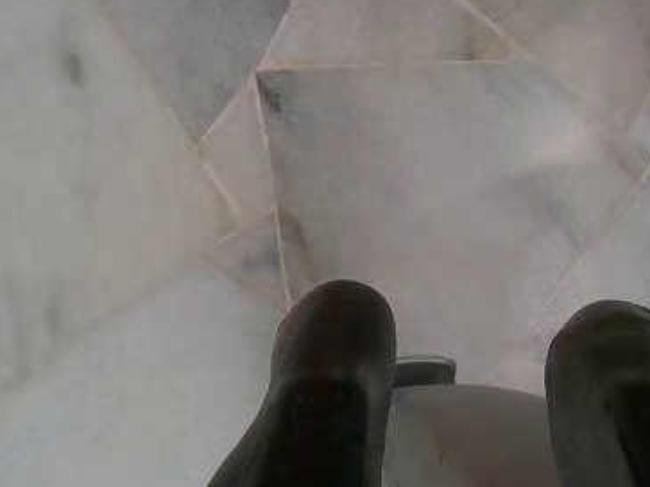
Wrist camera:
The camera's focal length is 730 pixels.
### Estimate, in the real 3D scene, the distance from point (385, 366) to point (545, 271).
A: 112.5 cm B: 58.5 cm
B: 58.5 cm

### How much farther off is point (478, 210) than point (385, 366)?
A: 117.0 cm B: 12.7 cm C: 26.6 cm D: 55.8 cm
D: 55.8 cm

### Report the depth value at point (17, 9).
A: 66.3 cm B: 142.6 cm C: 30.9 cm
A: 66.3 cm

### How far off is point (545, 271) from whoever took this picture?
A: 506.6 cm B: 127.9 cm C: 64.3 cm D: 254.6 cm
C: 64.3 cm

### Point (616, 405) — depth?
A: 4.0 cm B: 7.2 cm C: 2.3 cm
B: 7.2 cm

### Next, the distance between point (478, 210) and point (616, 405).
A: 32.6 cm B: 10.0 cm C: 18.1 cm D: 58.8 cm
D: 58.8 cm

